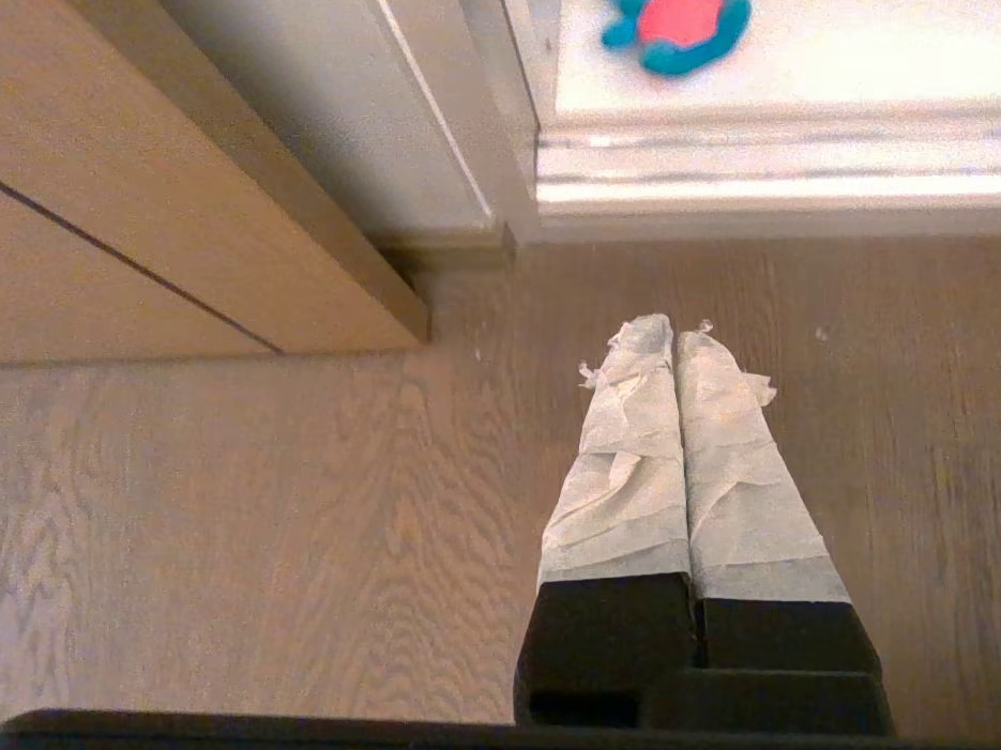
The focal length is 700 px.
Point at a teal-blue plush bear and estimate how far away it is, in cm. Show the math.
Position in the image: (687, 15)
Endpoints: (607, 28), (745, 28)
Size in pixels = 745 - 607 = 138 px
True size ≈ 13.2 cm
Distance from the camera = focal length · true size / size in pixels = 700 · 13.2 / 138 = 67.0 cm
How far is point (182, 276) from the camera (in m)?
0.531
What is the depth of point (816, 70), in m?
0.683
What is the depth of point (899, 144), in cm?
66.3
